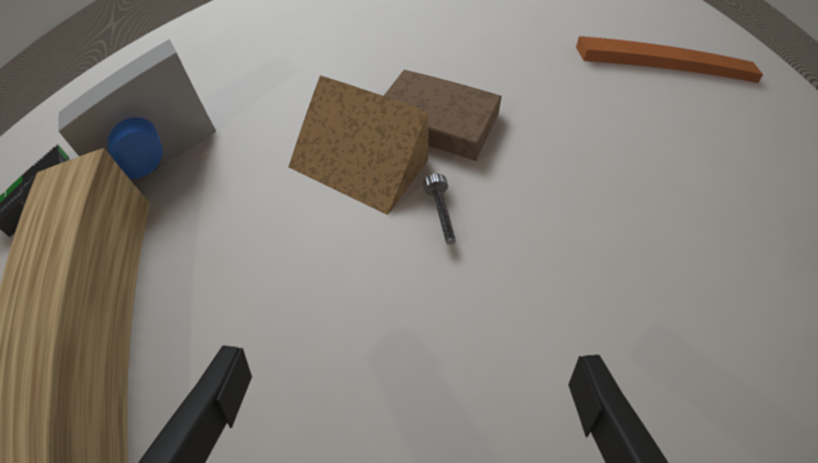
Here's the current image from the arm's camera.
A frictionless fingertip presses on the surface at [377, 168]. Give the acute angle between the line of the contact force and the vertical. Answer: ~41 degrees
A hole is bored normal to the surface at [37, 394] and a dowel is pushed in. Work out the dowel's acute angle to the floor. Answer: ~90 degrees
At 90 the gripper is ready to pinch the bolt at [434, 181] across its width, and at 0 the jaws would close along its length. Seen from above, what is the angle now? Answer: ~78 degrees
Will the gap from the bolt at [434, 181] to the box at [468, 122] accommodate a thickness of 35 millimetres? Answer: Nope
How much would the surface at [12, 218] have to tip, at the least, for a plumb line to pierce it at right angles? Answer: ~89 degrees
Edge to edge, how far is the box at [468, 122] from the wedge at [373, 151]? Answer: ~5 millimetres
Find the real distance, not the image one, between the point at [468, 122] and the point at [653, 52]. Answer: ~180 millimetres
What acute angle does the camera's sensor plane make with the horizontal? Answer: ~31 degrees
